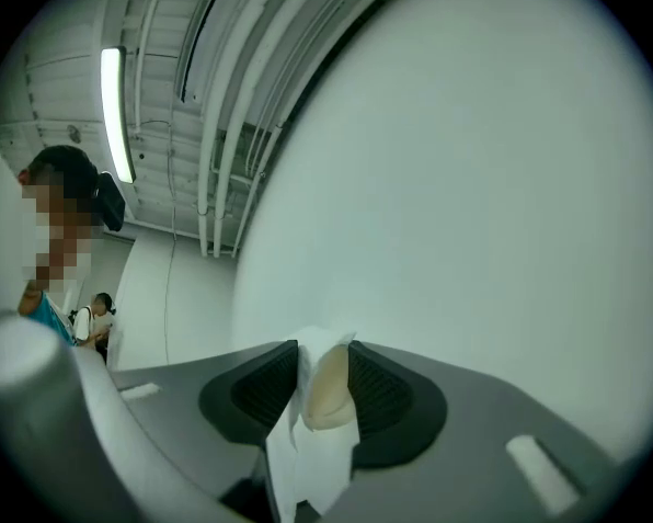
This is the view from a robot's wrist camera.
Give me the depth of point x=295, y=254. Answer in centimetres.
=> Looks like 34.7 centimetres.
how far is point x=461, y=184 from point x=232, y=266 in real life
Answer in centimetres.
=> Somewhere around 258.1 centimetres.
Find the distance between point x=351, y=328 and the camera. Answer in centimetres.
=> I'd say 17.2 centimetres.
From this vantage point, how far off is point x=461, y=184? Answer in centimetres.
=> Estimated at 9.8 centimetres.
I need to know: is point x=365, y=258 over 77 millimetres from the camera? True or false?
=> True
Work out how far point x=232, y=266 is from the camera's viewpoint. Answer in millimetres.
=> That's 2222 millimetres.
